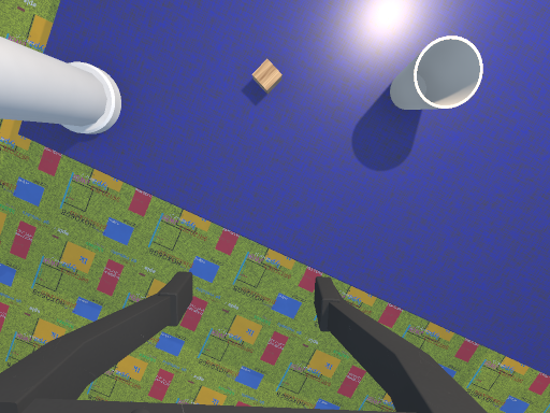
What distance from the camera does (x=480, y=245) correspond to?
466mm

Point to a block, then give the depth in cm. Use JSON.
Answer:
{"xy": [268, 76], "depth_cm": 40.0}

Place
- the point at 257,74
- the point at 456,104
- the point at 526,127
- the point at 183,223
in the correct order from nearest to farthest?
the point at 456,104
the point at 257,74
the point at 526,127
the point at 183,223

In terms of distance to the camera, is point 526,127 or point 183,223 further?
point 183,223

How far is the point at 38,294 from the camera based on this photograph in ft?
3.798

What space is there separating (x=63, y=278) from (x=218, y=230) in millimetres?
595

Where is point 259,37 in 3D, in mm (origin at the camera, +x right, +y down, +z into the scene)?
(-21, -223, 417)

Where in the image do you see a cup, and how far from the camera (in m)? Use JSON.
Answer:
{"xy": [439, 75], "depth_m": 0.390}

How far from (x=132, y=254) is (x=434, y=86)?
106.7 cm

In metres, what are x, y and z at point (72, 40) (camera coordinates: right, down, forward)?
(-0.268, -0.220, 0.418)

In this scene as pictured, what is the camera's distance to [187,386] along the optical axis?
4.011 feet

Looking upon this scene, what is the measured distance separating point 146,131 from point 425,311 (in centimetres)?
49.0

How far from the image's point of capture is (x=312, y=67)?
423mm

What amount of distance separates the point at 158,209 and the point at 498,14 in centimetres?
101.3

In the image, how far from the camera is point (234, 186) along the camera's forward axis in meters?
0.452

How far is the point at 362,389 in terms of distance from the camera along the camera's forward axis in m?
1.221

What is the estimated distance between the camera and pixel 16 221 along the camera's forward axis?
1109 millimetres

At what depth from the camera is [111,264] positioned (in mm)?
1136

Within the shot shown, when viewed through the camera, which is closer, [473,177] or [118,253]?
[473,177]
